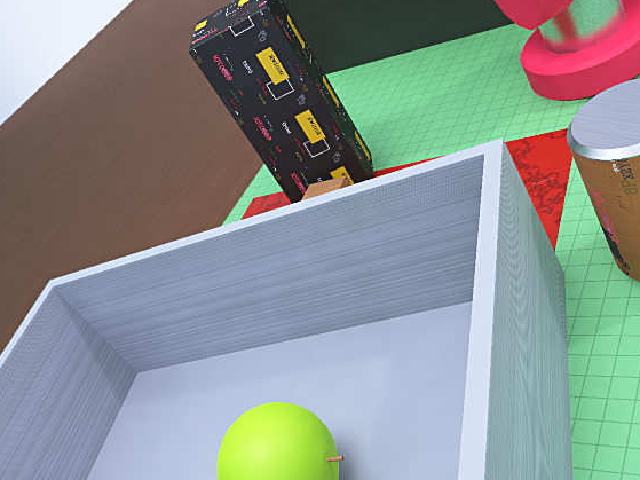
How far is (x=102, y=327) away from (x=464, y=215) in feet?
1.113

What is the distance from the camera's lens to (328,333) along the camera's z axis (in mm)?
595

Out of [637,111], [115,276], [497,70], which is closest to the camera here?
[637,111]

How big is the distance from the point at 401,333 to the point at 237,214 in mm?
330

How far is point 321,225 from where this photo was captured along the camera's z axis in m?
0.522

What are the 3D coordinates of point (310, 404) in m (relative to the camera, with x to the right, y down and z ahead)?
(-0.007, 0.119, 0.545)

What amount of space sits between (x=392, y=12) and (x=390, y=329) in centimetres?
47.0

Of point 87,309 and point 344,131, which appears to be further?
point 344,131

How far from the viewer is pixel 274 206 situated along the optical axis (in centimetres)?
80.1

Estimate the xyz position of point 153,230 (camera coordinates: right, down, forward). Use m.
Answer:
(-0.577, -0.032, 2.622)

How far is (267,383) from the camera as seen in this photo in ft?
1.929

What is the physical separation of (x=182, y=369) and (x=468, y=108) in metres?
0.373

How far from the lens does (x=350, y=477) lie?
478mm

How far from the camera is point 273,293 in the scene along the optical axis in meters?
0.580

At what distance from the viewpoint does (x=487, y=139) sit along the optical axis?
0.692m

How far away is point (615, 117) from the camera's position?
0.434 meters

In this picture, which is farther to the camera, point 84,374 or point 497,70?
point 497,70
